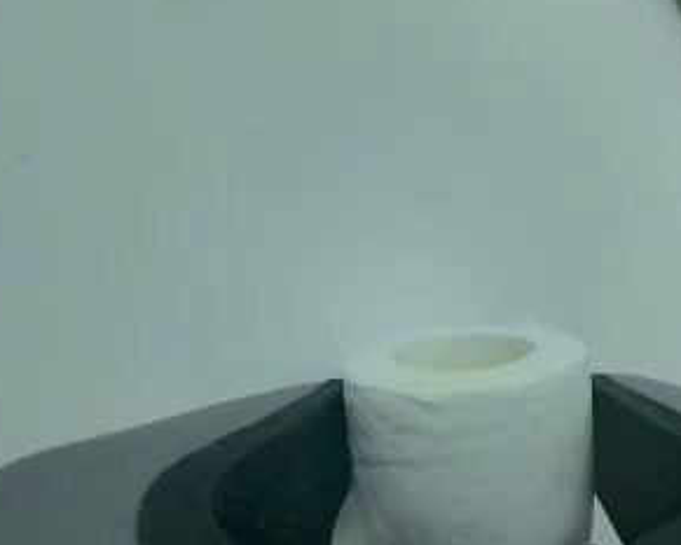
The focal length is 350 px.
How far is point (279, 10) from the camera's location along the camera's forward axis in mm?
102

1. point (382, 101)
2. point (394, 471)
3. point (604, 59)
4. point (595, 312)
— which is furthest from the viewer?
point (604, 59)

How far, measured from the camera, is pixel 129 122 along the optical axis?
0.09 metres

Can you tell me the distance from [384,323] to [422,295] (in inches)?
0.73

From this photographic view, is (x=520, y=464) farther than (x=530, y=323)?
No

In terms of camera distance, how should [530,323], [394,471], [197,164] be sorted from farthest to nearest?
[530,323]
[197,164]
[394,471]

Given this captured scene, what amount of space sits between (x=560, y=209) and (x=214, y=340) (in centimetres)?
18.6

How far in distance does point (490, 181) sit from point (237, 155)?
4.31 inches

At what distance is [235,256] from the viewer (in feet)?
0.33

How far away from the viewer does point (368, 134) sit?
0.385ft

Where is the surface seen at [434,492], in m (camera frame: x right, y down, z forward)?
(0.017, 0.046, 0.068)

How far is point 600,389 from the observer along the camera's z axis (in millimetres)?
66

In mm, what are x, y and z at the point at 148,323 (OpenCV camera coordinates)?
(-47, 13, 89)

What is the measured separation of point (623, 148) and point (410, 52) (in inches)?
9.67

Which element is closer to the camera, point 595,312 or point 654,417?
point 654,417

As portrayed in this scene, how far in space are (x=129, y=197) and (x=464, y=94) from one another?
0.14 meters

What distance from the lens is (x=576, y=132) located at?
19.1 cm

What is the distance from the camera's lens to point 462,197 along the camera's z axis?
5.44 inches

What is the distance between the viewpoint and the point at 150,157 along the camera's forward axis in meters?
0.09

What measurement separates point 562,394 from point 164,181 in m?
0.11

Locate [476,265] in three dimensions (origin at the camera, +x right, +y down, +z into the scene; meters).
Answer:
(0.056, -0.002, 0.141)

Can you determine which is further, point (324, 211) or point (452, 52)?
point (452, 52)

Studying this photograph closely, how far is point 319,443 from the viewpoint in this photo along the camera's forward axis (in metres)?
0.08
